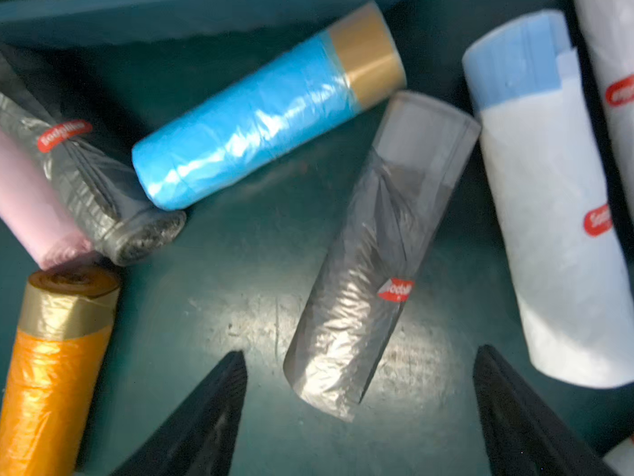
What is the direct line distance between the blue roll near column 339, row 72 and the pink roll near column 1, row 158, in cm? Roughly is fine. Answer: About 22cm, straight-line.
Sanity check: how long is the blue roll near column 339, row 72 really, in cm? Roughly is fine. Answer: around 15cm
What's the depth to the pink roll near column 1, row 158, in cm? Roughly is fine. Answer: Looks like 19cm.
